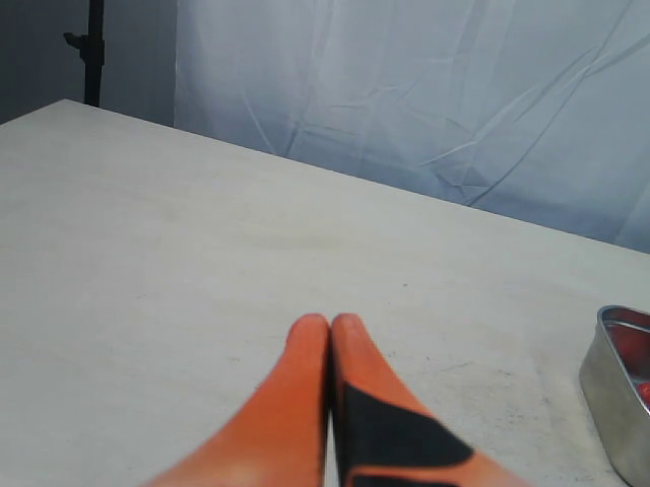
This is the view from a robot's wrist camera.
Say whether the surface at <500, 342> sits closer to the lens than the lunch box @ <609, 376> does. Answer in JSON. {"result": false}
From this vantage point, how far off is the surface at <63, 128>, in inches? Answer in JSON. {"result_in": 24.0}
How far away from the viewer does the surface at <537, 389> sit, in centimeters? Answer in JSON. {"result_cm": 40.2}
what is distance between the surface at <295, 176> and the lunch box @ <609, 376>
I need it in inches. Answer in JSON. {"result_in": 16.2}
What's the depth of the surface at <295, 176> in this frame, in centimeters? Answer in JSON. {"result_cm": 64.6}
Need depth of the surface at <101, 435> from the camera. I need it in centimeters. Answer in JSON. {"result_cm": 28.5}
